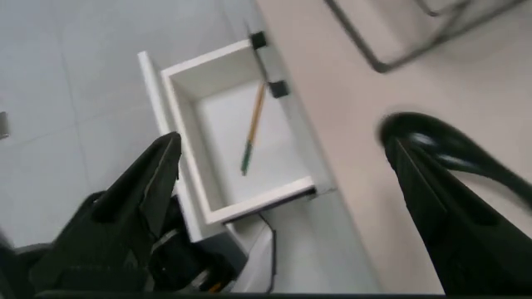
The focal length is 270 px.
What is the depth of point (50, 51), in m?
1.235
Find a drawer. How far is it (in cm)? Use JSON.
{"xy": [202, 90], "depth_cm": 63.4}
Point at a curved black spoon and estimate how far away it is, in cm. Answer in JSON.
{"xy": [444, 142], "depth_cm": 19.8}
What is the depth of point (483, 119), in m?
0.230
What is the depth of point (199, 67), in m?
0.551
